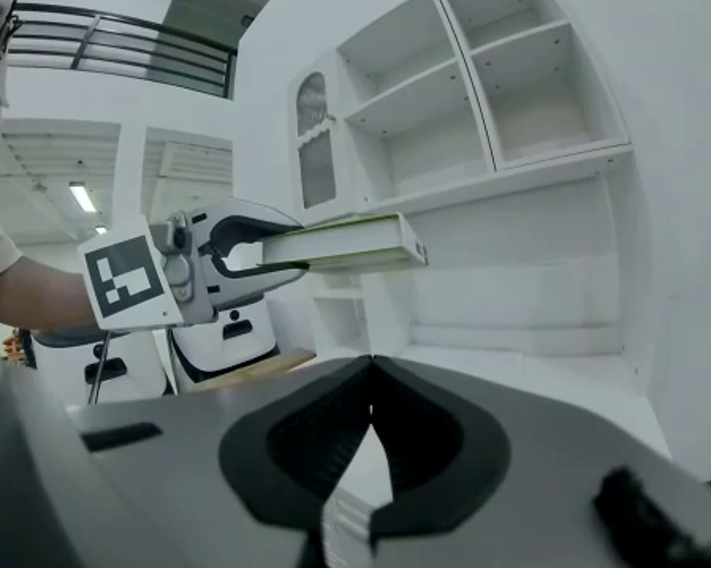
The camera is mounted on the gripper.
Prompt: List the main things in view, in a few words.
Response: Shelves, book, two grippers, chairs, railing, ceiling light, part of an arm

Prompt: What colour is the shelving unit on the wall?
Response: The shelving unit is white.

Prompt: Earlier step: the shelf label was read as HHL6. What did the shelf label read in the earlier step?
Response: The shelf label read HHL6.

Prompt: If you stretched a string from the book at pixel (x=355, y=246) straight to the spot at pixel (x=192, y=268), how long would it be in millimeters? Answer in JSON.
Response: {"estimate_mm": 152}

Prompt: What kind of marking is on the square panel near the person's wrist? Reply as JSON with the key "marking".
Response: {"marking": "black and white square marker pattern"}

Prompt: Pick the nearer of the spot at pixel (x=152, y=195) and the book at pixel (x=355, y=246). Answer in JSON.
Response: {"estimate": "book at pixel (x=355, y=246)"}

